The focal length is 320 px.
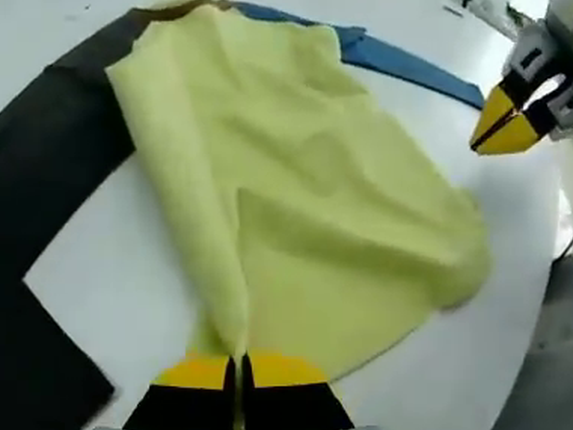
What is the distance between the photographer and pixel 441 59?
1.473 feet

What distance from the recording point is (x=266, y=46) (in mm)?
284

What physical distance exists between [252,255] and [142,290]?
0.06 metres

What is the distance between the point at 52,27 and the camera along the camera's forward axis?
0.851 ft

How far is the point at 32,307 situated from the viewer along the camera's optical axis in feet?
0.36

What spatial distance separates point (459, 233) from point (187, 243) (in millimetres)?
171

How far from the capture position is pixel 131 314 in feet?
0.42

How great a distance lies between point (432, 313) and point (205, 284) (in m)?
0.13

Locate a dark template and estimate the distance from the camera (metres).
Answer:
[8, 257], 0.117 metres

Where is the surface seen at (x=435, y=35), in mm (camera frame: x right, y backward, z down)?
(335, -558, -378)

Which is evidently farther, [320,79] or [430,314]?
[320,79]

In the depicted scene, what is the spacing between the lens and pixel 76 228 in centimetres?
14.1

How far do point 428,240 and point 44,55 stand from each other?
373 mm

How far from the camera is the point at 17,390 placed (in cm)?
8.6

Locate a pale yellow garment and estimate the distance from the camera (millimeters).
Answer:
[279, 174], 190 millimeters

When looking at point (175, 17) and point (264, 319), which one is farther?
point (175, 17)

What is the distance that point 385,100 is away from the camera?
0.959 feet

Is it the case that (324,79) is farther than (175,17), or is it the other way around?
(175,17)

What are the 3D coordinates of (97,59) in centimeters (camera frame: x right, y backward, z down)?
(-16.2, -22.1, -13.8)
